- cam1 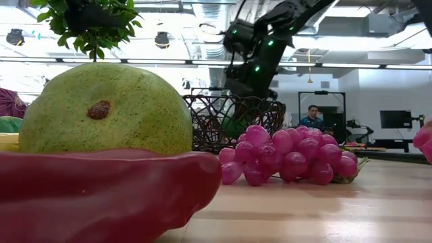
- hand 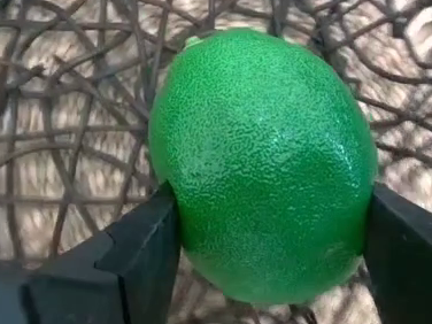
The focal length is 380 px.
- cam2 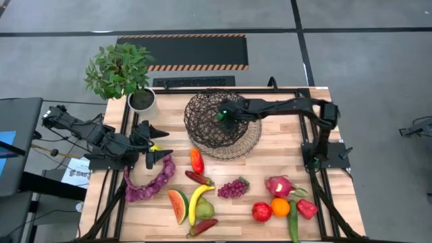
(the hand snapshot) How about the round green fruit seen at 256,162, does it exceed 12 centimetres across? No.
